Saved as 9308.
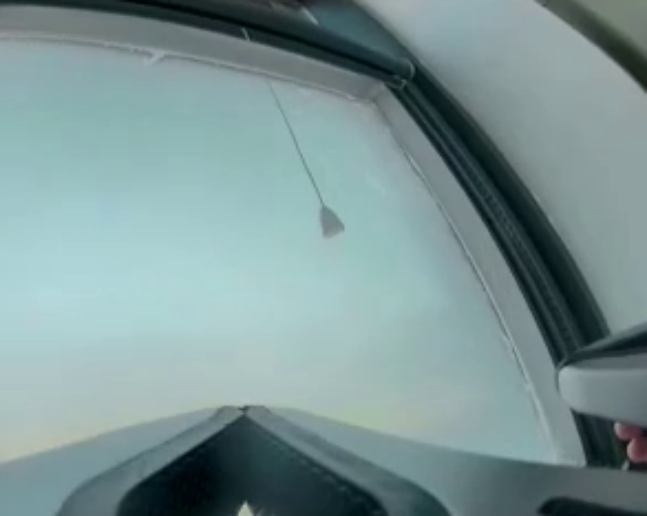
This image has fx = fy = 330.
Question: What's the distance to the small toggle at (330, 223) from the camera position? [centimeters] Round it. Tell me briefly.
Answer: Estimated at 41 cm.

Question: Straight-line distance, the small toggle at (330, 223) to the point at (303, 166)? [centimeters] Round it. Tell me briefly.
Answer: Somewhere around 10 cm.

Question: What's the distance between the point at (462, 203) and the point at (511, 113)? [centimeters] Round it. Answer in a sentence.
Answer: I'd say 20 cm.

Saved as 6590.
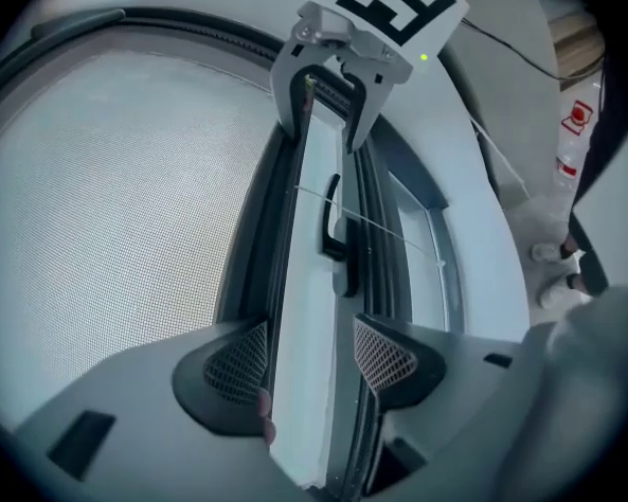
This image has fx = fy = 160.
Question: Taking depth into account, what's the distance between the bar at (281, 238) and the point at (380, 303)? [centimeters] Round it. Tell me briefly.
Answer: 15 cm or so.

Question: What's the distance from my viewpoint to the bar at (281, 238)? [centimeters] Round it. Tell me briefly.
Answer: 11 cm or so.

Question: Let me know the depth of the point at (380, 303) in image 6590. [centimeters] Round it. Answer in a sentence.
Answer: I'd say 18 cm.

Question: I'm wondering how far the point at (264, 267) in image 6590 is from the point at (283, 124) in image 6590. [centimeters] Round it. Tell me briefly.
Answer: About 13 cm, straight-line.

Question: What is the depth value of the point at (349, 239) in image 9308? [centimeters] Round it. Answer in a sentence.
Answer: The camera is 42 cm from the point at (349, 239) in image 9308.

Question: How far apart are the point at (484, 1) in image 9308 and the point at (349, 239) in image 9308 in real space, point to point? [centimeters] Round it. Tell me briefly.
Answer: Straight line: 59 cm.

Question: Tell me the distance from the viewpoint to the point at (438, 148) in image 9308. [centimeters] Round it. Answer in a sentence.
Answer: Its depth is about 61 cm.

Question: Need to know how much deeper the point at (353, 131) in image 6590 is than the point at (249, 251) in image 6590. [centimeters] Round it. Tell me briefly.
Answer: Around 4 cm deeper.

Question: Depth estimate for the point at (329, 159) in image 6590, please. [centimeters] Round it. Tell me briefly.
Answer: 32 cm or so.

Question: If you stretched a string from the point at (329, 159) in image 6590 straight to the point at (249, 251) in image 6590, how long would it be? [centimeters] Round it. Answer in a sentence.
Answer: That's roughly 30 cm.

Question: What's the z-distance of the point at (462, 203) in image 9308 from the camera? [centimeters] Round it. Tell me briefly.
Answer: Roughly 57 cm from the viewpoint.

